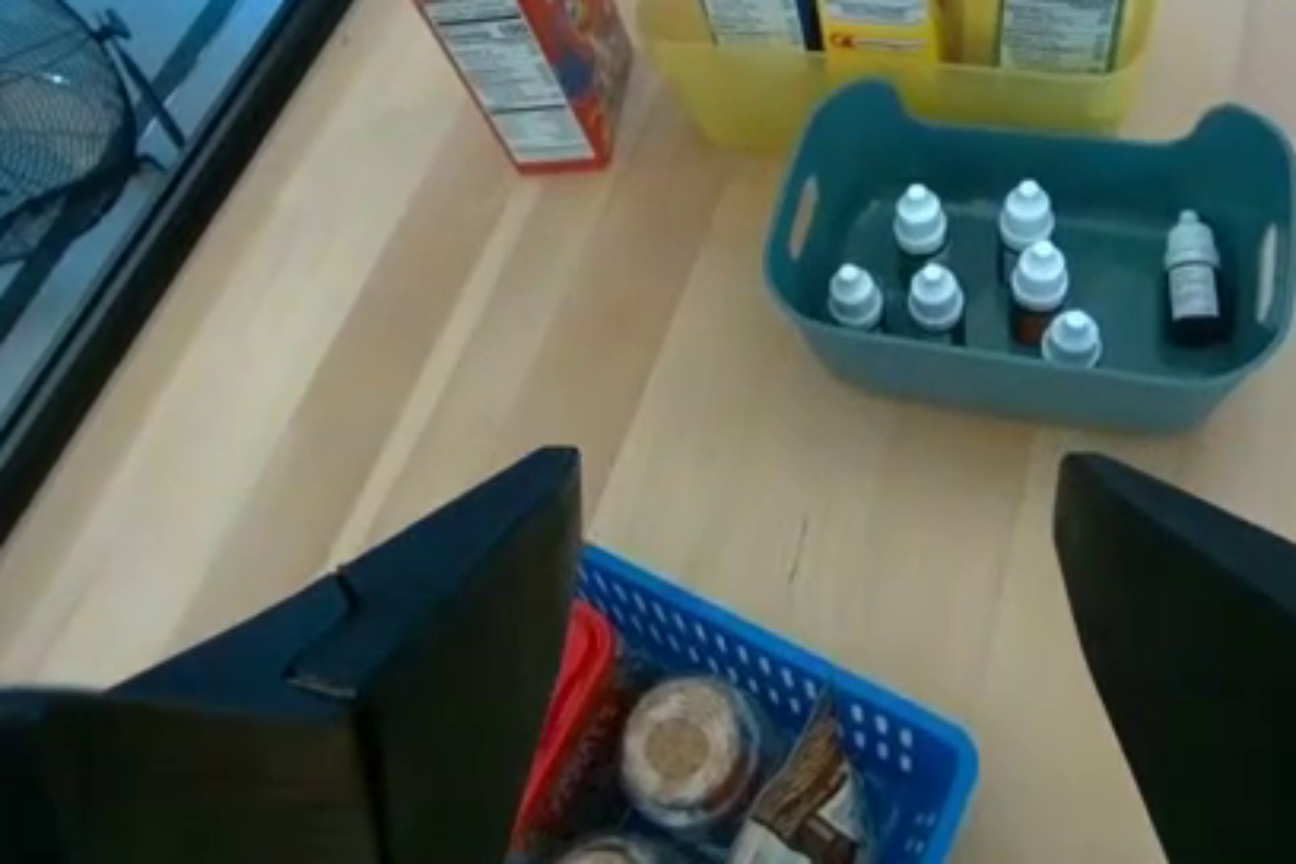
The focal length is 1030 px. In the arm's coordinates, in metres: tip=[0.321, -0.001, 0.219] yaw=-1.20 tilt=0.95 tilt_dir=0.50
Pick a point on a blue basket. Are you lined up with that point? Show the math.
Blue basket: at (913, 751)
Where the gripper would land if lowered vertically: (898, 804)
Gap right in the picture ~ 0.005 m
Gap up in the picture ~ 0.008 m
Picture right, in the arm's axes = (cos(yaw), sin(yaw)) = (cos(-1.20), sin(-1.20)) = (0.362, -0.932)
Picture up, in the arm's axes = (-sin(yaw), cos(yaw)) = (0.932, 0.362)
Move = gap right * picture right + gap up * picture up = 0.005 * (0.362, -0.932) + 0.008 * (0.932, 0.362) = (0.009, -0.002) m
New position = tip + move = (0.321, -0.001) + (0.009, -0.002) = (0.330, -0.003) m
Length of the move = sqrt(0.009**2 + (-0.002)**2) = 0.009 m
Lined up (within 0.02 m)? 0.009 < 0.02, so yes
